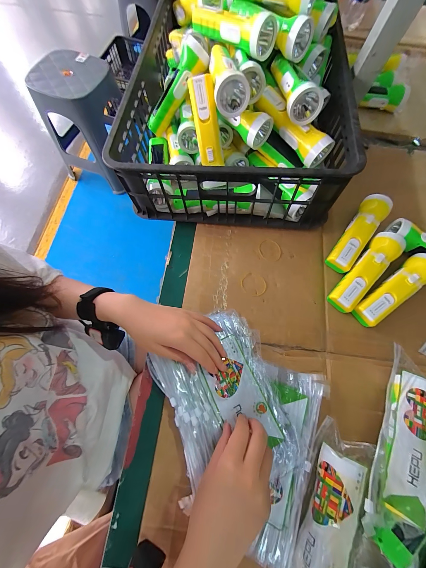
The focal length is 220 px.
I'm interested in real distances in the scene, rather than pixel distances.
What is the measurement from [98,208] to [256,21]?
4.080ft

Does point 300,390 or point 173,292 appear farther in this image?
point 173,292

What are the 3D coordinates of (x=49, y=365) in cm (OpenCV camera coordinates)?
(-22.0, 11.0, 29.5)

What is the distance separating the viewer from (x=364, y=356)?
37.1cm

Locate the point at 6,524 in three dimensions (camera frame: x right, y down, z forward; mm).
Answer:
(-204, 238, 216)

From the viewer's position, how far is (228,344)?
367 millimetres

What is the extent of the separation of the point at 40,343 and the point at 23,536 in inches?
7.81

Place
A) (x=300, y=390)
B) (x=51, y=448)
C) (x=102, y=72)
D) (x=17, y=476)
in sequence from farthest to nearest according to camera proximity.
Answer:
(x=102, y=72)
(x=300, y=390)
(x=51, y=448)
(x=17, y=476)

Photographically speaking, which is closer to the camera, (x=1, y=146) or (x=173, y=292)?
(x=173, y=292)

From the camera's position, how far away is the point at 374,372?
36.3 centimetres

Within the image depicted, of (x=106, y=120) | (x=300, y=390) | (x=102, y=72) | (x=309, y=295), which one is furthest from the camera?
(x=106, y=120)

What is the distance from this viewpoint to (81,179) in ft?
4.565

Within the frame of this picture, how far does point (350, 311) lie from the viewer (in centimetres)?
37.8

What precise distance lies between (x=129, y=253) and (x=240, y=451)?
117.0 centimetres

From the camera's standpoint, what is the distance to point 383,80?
581mm

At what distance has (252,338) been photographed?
0.367 metres

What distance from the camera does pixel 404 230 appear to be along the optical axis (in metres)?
0.400

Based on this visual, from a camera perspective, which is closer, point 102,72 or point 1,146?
point 102,72

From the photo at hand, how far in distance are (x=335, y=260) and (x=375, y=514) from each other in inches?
13.29

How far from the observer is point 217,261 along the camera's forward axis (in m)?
0.423

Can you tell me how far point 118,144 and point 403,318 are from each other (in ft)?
1.932

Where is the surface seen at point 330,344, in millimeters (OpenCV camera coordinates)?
(200, 103, 374)

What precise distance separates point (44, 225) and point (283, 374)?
1.494 metres
